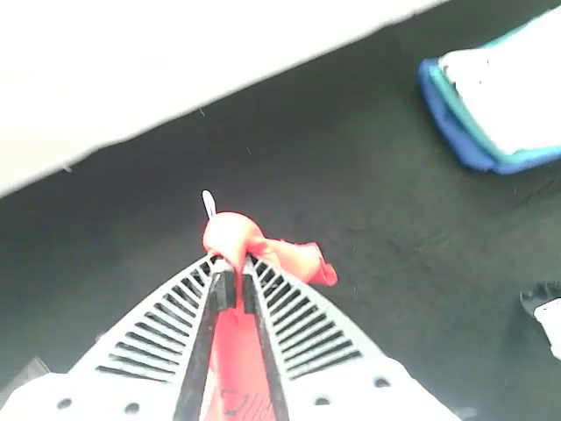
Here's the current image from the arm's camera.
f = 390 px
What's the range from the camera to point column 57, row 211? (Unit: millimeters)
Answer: about 497 mm
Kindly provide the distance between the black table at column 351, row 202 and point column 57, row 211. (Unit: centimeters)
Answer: about 36.5 cm
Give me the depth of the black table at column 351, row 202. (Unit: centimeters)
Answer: about 47.7 cm
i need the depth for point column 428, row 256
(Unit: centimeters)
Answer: about 44.8 cm
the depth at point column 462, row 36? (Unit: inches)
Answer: about 19.9 in
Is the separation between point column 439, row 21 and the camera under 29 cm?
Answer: nope
